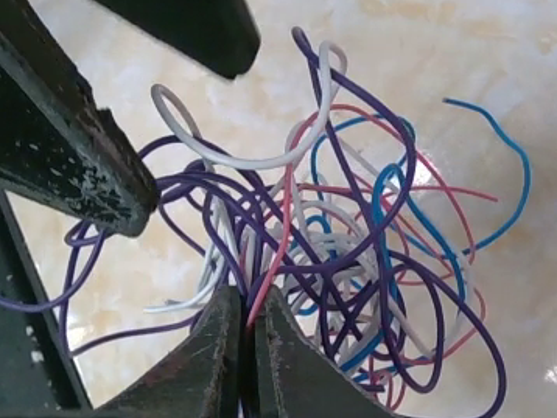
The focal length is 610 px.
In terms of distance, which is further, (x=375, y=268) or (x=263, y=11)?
(x=263, y=11)

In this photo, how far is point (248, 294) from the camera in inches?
5.22

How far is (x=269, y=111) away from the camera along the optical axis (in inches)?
11.91

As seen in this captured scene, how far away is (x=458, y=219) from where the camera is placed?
236mm

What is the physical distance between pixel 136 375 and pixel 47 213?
0.134 m

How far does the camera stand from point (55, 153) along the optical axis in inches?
3.96

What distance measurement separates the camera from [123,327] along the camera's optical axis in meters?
0.319

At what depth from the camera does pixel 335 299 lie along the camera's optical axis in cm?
14.4

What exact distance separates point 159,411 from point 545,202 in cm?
18.4

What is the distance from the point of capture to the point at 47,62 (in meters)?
0.092

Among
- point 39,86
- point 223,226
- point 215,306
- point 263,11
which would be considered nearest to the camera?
point 39,86

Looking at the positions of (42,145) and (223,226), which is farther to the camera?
(223,226)

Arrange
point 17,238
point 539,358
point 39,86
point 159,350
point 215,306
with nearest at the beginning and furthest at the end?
point 39,86, point 215,306, point 539,358, point 159,350, point 17,238

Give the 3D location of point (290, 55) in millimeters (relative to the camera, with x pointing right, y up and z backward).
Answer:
(6, 77, -305)

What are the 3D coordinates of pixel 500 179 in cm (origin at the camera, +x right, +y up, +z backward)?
(8.4, 1.1, -23.1)

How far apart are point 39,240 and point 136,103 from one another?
0.106 m

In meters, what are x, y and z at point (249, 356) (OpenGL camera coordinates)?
(-0.005, -0.025, -0.105)

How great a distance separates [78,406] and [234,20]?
25.5cm

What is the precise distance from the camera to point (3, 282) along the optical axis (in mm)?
383

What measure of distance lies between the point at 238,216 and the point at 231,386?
6.5cm

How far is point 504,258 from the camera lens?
0.222m

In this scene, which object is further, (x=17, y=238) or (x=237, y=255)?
(x=17, y=238)

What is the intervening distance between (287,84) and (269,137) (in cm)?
2.8
